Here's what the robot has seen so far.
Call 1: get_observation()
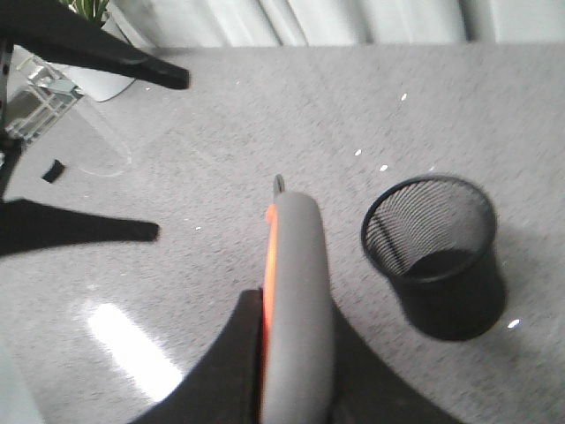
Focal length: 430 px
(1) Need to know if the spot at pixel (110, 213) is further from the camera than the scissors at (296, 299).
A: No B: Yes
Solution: B: Yes
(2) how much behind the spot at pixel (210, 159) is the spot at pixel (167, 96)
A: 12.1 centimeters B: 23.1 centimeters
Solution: B: 23.1 centimeters
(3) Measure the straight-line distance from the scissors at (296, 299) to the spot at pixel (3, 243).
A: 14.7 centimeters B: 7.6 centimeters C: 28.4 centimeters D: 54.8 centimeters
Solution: A: 14.7 centimeters
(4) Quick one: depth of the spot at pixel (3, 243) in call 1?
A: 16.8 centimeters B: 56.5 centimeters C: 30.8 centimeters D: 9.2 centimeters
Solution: A: 16.8 centimeters
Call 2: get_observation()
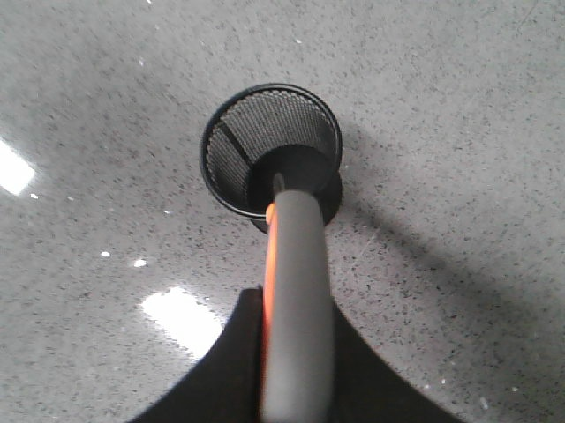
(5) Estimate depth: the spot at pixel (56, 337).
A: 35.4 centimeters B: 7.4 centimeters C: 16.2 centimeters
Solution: A: 35.4 centimeters
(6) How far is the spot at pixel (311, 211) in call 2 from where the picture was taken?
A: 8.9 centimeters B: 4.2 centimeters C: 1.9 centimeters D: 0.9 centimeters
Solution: A: 8.9 centimeters
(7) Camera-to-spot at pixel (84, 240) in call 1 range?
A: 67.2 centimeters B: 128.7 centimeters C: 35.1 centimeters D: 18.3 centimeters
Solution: D: 18.3 centimeters
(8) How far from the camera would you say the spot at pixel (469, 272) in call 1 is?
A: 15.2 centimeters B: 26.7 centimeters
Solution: B: 26.7 centimeters
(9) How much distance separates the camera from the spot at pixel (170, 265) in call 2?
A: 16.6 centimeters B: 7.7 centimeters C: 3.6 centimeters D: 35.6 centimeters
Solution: D: 35.6 centimeters
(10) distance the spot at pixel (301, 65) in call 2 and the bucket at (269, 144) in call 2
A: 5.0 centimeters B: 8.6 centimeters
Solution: B: 8.6 centimeters
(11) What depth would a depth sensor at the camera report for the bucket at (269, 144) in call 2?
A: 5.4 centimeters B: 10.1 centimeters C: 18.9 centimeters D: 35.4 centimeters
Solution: D: 35.4 centimeters
